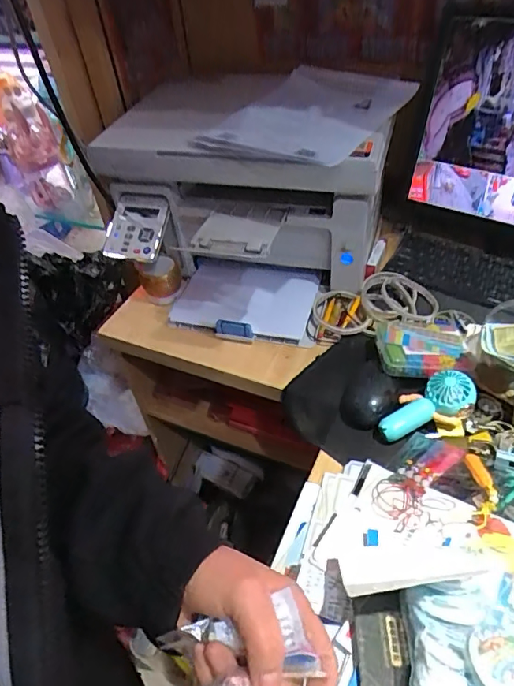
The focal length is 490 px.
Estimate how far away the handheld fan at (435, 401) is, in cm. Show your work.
Edges: (378, 429), (473, 381)
True span: about 12.6 cm
Span in pixels = sqrt((473 - 378)^2 + (429 - 381)^2) = 106 px
Distance = focal length * true span / span in pixels = 490 * 12.6 / 106 = 58.2 cm
